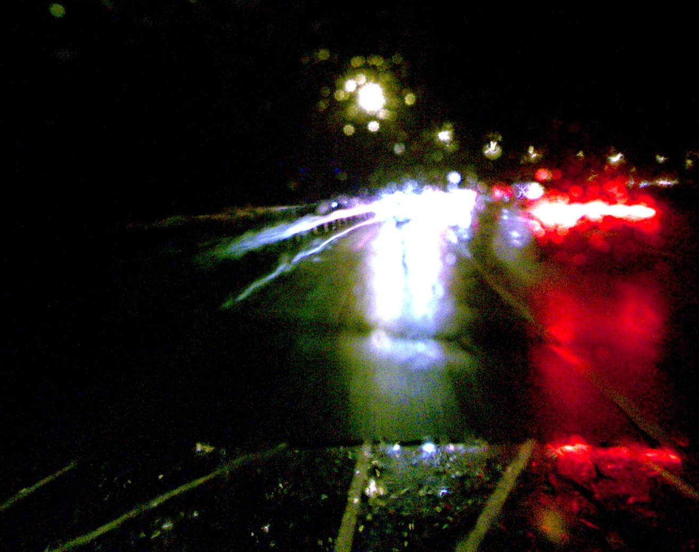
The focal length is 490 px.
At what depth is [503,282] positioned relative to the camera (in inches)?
328

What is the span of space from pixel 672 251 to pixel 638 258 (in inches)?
19.0

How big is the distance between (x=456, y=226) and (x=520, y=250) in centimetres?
1056

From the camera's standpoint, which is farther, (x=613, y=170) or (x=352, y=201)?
(x=352, y=201)

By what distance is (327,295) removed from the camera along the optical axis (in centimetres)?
821

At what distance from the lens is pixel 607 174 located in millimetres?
6661

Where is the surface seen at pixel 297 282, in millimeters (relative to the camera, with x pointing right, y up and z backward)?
(-948, -121, -9080)

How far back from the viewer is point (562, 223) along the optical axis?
22.9 ft

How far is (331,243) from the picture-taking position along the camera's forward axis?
50.3ft

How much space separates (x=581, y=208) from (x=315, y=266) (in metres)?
5.87

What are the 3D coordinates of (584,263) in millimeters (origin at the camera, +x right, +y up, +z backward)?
(3329, 173, -6832)

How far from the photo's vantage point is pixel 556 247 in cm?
711

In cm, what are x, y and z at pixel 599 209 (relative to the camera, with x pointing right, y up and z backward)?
(362, 94, -685)

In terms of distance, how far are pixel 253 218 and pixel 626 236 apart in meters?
14.5

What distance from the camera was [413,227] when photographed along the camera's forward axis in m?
23.2

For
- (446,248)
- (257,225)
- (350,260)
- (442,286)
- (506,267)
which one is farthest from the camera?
(257,225)

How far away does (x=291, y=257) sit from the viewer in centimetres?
1212

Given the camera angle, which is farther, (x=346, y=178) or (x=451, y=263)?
(x=346, y=178)

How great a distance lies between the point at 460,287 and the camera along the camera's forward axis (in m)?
8.11

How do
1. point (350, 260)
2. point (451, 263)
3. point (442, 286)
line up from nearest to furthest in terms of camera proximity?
point (442, 286) < point (451, 263) < point (350, 260)

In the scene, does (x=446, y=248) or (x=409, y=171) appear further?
(x=409, y=171)

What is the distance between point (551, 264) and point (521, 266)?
191 centimetres

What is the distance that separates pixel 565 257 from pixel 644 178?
153 centimetres
